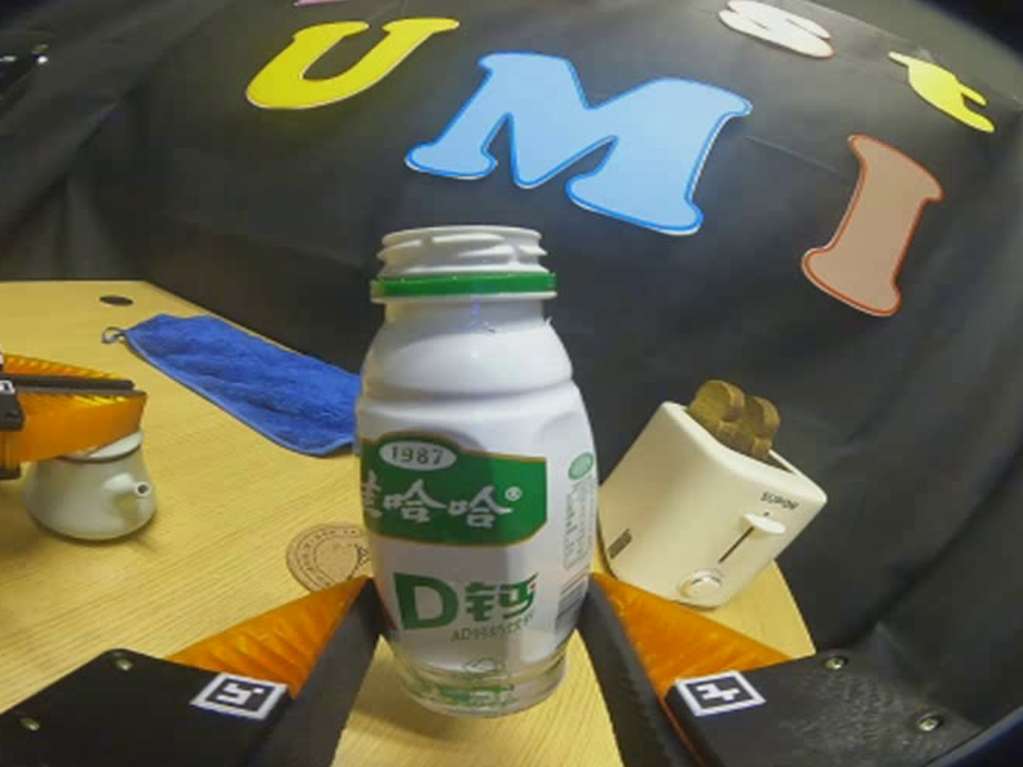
(1) If the robot finishes with the white bottle @ [477, 454] and moves on to the white toaster, is its sideways motion in the image to the right or left?
Solution: right
(2) If someone meant to list the white toaster and the white bottle @ [477, 454] from right to left but mistakenly went left to right, which would they name first, the white bottle @ [477, 454] or the white toaster?
Solution: the white bottle
(3) With focus locked on the lid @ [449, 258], does the white toaster sit in front of the focus or behind the focus?
Solution: behind the focus
